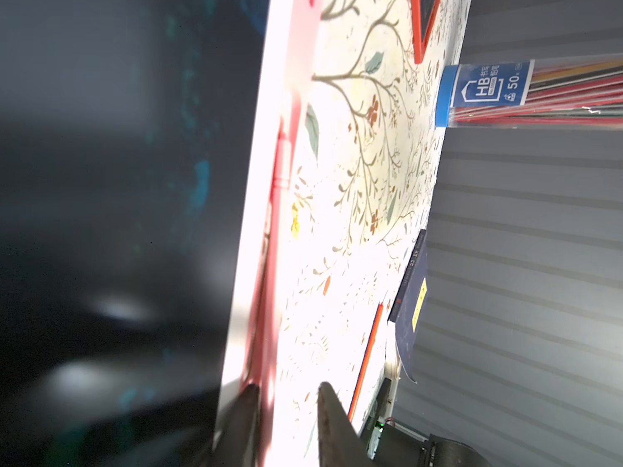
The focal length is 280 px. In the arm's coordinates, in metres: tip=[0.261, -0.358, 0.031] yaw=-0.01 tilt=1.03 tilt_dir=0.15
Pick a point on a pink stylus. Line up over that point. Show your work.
Pink stylus: pixel (281, 161)
Where the gripper would land: (276, 391)
Gap right in the image ≈ 0.011 m
Gap up in the image ≈ 0.071 m
Image right, in the arm's axes = (cos(yaw), sin(yaw)) = (cos(-0.01), sin(-0.01)) = (1.000, -0.010)
Image up, in the arm's axes = (-sin(yaw), cos(yaw)) = (0.010, 1.000)
Move = gap right × image right + gap up × image up = 0.011 × (1.000, -0.010) + 0.071 × (0.010, 1.000) = (0.012, 0.071) m
Target = tip + move = (0.261, -0.358) + (0.012, 0.071) = (0.273, -0.287) m
Distance to move = √(0.012² + 0.071²) = 0.072 m
Lined up before the move (within 0.02 m)? 0.072 ≥ 0.02, so no
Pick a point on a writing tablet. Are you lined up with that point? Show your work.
Writing tablet: pixel (254, 213)
Where the gripper would land: (276, 391)
Gap right in the image ≈ -0.003 m
Gap up in the image ≈ 0.059 m
Image right, in the arm's axes = (cos(yaw), sin(yaw)) = (cos(-0.01), sin(-0.01)) = (1.000, -0.010)
Image up, in the arm's axes = (-sin(yaw), cos(yaw)) = (0.010, 1.000)
Move = gap right × image right + gap up × image up = -0.003 × (1.000, -0.010) + 0.059 × (0.010, 1.000) = (-0.002, 0.059) m
Target = tip + move = (0.261, -0.358) + (-0.002, 0.059) = (0.259, -0.299) m
Distance to move = √((-0.002)² + 0.059²) = 0.059 m
Lined up (within 0.02 m)? 0.059 ≥ 0.02, so no
